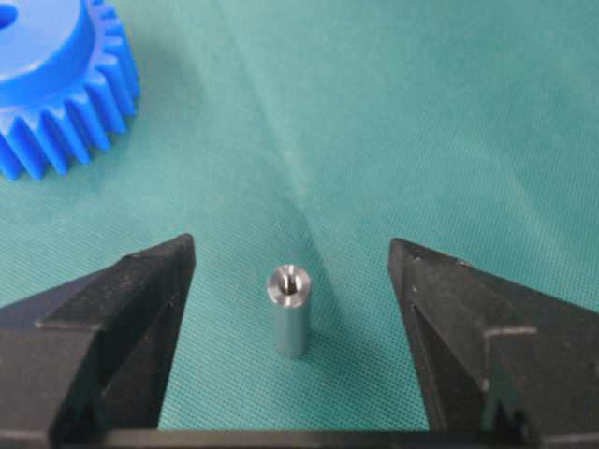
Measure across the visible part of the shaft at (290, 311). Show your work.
Actual size ~ 1.0 cm
Edges: (272, 311), (309, 311)
Size in pixels = 309 - 272 = 37 px
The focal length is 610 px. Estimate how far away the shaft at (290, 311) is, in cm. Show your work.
Depth = focal length * actual size / size in pixels = 610 * 1.0 / 37 = 16.5 cm
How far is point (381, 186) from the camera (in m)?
0.231
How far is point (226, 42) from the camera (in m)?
0.266
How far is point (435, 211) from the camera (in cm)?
22.6
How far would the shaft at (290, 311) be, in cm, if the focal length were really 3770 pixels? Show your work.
Depth = focal length * actual size / size in pixels = 3770 * 1.0 / 37 = 101.9 cm
